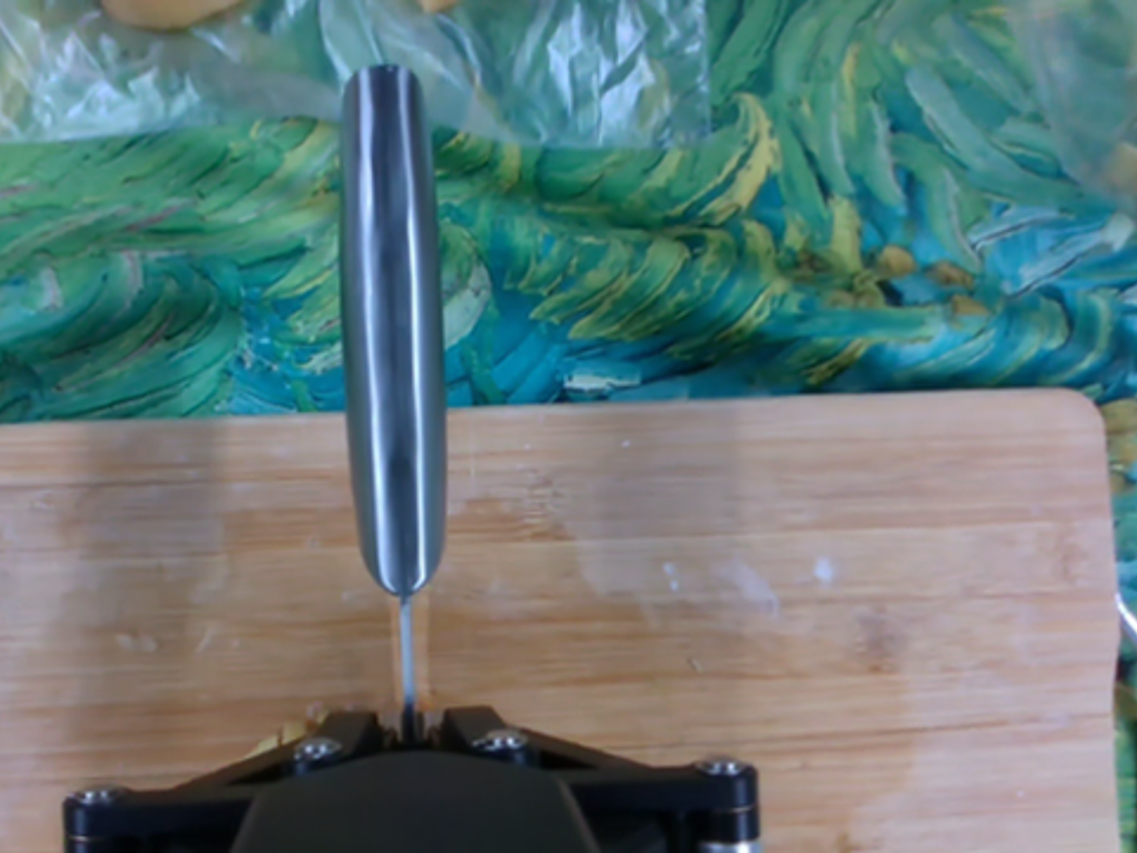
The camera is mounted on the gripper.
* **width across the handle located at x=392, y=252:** 2.1 cm
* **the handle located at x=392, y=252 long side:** 11.0 cm
